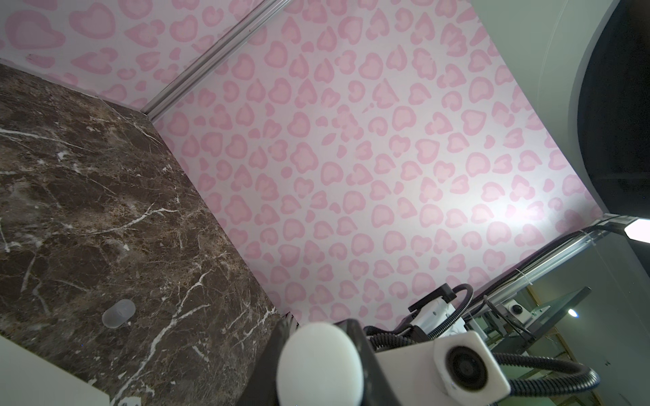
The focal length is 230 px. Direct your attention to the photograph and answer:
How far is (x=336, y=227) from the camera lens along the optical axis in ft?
2.362

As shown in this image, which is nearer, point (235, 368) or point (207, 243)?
point (235, 368)

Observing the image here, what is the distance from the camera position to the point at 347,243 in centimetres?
72.2

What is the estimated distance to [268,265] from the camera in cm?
73.7

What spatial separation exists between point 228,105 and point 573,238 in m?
1.081

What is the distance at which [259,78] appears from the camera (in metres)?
0.690

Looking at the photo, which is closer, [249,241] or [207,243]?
[207,243]

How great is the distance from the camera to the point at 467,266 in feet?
2.305

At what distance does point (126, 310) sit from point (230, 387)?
8.67 inches

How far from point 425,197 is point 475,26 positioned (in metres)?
0.477

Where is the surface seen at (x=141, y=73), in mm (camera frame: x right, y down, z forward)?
(-447, -308, 580)

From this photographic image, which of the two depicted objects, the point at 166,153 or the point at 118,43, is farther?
the point at 166,153

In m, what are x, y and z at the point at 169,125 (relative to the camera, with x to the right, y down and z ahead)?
(-0.460, -0.225, 0.712)

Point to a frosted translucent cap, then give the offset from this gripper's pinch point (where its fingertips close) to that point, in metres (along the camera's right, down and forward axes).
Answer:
(119, 313), offset (-0.253, 0.084, 0.199)

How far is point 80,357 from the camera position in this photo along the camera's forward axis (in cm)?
25.6

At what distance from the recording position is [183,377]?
33.9cm

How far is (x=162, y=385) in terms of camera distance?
1.016 feet

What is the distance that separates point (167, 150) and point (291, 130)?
35.9cm
